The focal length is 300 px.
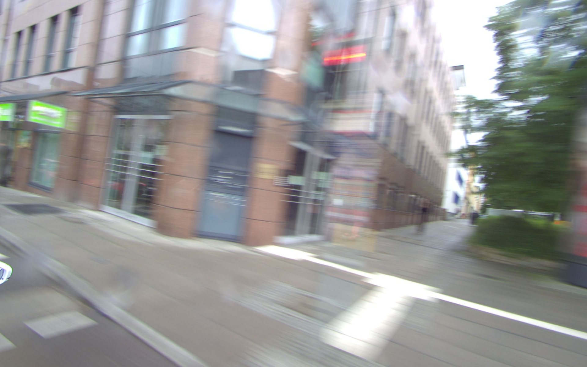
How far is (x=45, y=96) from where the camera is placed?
382 inches

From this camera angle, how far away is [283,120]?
265 inches

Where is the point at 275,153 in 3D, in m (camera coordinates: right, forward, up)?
(-0.42, 6.74, 0.82)

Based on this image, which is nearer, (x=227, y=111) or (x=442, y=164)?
(x=227, y=111)

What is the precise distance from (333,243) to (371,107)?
23.3ft

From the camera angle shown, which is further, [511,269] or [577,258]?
[511,269]

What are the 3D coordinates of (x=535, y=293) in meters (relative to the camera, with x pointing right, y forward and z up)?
(4.90, 6.15, -2.00)

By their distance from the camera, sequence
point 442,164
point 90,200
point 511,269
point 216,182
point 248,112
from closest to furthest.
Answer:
1. point 248,112
2. point 216,182
3. point 90,200
4. point 511,269
5. point 442,164

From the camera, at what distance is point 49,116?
9.10 m

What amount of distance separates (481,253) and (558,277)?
208cm

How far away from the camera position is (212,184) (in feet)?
21.6

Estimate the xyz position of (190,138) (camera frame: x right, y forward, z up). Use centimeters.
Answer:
(-219, 635, 109)

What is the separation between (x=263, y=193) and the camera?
22.1 feet

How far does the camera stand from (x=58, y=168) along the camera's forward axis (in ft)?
30.6

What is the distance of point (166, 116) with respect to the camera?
684 centimetres

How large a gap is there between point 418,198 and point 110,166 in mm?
19205

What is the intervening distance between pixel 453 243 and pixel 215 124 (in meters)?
12.5

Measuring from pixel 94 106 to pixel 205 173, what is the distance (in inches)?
180

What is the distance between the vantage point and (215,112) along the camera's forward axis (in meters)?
6.39

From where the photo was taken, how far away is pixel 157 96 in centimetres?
571

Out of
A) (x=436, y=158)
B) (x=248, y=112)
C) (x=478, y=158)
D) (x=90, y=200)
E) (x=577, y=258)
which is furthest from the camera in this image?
(x=436, y=158)

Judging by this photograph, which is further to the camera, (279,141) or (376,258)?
(376,258)

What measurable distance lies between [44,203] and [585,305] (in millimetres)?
13159
